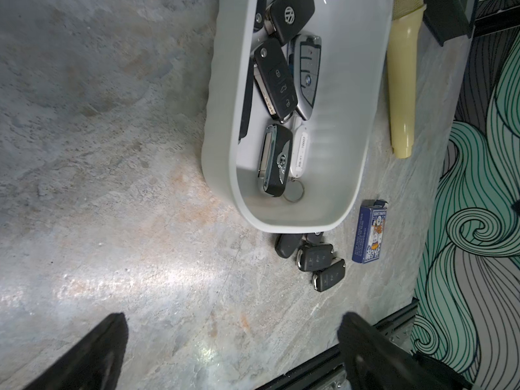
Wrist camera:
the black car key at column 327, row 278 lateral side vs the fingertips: Right.
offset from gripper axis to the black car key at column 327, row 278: Right by 5.4in, down by 5.8in.
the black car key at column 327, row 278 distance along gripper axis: 6.5in.
